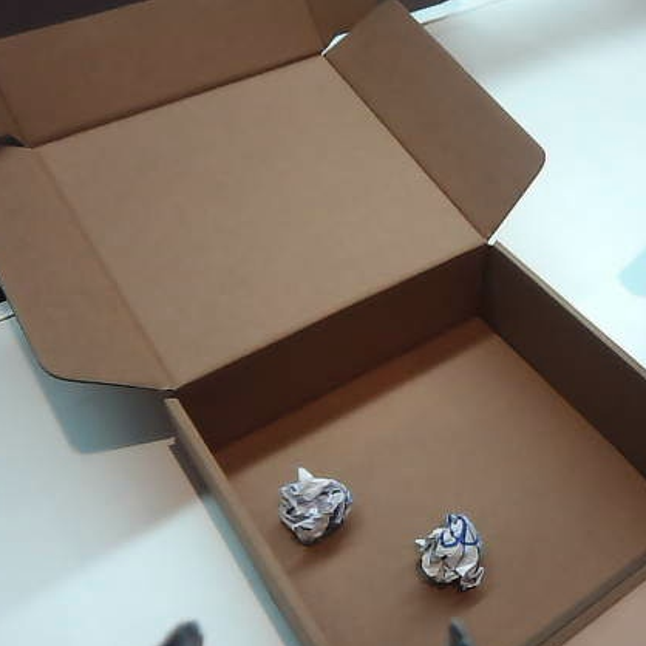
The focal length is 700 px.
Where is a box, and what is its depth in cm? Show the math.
Location: (238, 221)
Opposite edges: (173, 417), (529, 138)
Size in pixels = √((529 − 173)² + (417 − 138)²) = 452 px
Real size ≈ 24.7 cm
Distance from the camera = focal length × real size ÷ size in pixels = 700 × 24.7 ÷ 452 = 38.3 cm
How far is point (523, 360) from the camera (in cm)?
42.5
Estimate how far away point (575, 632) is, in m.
0.309
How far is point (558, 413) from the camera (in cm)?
40.3
